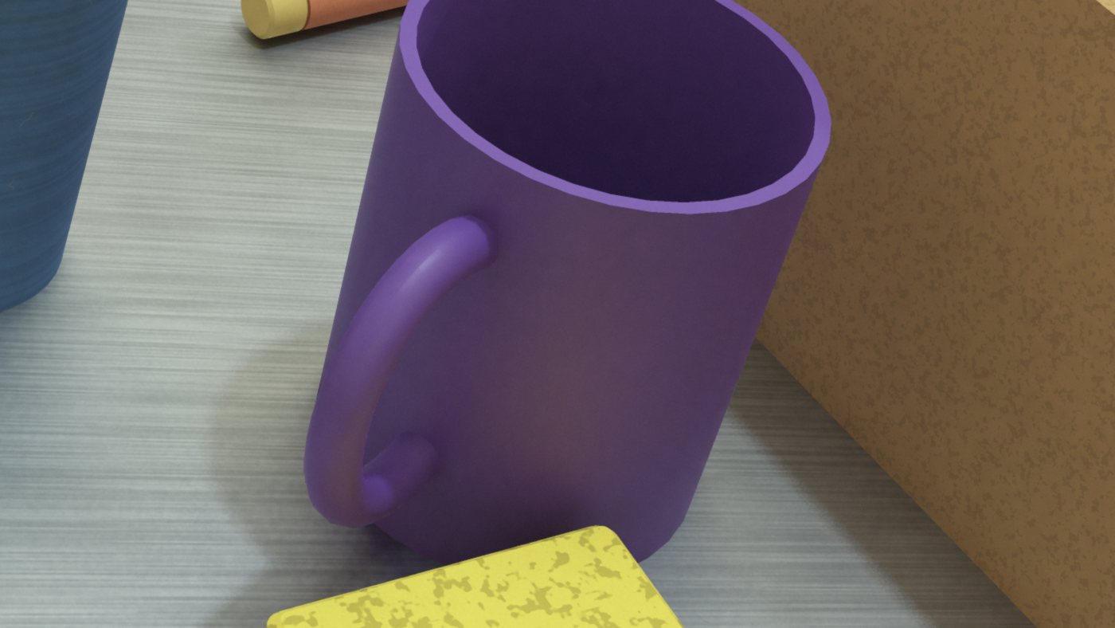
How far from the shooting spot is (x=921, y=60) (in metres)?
0.443

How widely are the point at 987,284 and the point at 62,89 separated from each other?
182 millimetres

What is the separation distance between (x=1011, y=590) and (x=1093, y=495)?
0.034 meters

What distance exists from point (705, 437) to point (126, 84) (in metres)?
0.175

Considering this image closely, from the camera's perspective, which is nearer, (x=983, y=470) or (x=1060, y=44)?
(x=1060, y=44)

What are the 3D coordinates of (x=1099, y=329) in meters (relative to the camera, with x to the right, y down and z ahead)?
(0.102, 0.003, 0.423)

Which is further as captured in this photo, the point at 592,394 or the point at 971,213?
the point at 971,213

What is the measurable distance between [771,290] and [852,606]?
73 mm

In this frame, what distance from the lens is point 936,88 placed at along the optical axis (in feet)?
1.448

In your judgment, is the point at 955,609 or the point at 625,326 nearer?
the point at 625,326

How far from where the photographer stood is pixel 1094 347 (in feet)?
1.393

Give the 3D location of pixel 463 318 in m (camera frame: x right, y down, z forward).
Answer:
(-0.017, 0.001, 0.395)

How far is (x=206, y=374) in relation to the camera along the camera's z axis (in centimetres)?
45.4

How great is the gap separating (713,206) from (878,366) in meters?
0.108

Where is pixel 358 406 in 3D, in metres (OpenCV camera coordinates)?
(-0.032, 0.015, 0.368)

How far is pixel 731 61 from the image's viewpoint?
432 mm

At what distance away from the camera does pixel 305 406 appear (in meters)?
0.454

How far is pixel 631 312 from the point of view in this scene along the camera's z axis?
0.388 meters

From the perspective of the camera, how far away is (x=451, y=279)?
371 mm

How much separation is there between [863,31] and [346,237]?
0.123 m

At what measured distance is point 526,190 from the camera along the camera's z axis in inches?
14.72
